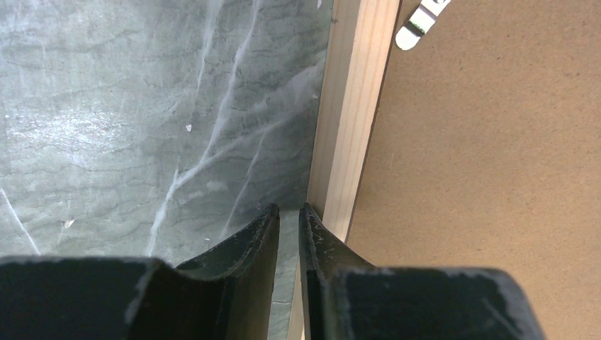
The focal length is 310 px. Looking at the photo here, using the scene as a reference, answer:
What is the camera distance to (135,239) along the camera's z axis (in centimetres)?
13.5

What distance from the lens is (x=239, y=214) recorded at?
146mm

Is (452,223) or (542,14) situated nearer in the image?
(542,14)

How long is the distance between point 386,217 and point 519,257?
0.110 metres

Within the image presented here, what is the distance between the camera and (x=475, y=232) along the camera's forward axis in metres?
0.185

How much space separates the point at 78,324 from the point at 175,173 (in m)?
0.101

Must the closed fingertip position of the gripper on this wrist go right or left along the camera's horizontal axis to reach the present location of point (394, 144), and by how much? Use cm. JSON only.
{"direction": "right", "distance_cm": 5.2}

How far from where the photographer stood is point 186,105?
4.46 inches

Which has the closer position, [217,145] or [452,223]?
[217,145]

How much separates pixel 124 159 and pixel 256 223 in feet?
0.185

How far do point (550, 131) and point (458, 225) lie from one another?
0.226ft

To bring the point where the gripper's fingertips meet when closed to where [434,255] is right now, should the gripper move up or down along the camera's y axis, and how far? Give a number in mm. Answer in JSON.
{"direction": "down", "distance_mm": 35}

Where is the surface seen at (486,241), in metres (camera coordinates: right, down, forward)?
(0.117, 0.043, 0.190)

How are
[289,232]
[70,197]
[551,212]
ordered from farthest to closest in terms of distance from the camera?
[551,212], [289,232], [70,197]

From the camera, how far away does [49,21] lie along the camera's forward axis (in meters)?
0.089

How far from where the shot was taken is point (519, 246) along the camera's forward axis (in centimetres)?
19.8

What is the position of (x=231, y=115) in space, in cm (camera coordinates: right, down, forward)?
(-2.7, -2.2, 12.1)

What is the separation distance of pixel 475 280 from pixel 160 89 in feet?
0.358

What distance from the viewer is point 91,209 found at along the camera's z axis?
12.1cm

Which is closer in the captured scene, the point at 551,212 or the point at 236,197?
the point at 236,197

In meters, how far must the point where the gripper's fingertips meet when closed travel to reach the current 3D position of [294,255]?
0.038

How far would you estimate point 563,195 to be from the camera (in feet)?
0.599

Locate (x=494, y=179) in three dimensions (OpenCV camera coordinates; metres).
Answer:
(0.109, 0.004, 0.170)

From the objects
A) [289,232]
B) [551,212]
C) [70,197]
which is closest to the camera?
[70,197]

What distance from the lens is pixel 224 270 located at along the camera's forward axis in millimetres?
69

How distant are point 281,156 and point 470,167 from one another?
4.09 inches

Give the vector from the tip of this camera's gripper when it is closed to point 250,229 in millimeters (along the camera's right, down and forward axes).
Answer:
(-11, 2, -44)
